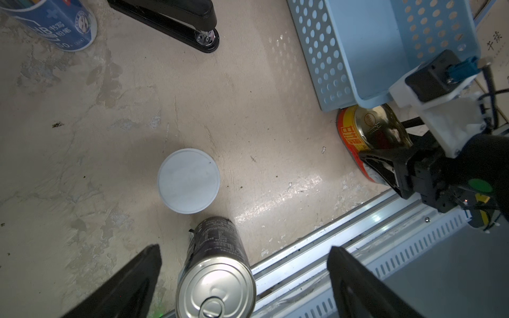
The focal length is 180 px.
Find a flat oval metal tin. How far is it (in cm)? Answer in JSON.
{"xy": [369, 132], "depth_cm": 26.4}
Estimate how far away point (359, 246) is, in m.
0.303
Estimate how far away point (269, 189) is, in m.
0.278
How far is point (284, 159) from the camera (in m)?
0.283
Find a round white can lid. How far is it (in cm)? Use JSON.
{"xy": [189, 180], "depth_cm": 18.8}
